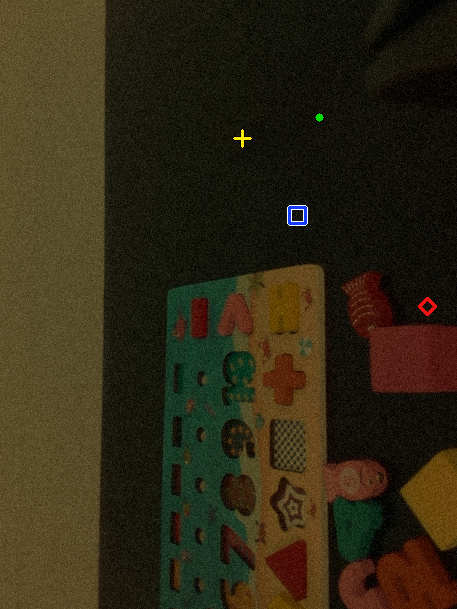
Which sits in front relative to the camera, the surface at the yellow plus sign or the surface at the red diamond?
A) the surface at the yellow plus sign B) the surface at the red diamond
B
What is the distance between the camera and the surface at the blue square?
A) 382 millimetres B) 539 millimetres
A
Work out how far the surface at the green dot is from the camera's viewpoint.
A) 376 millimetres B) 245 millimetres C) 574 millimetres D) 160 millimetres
A
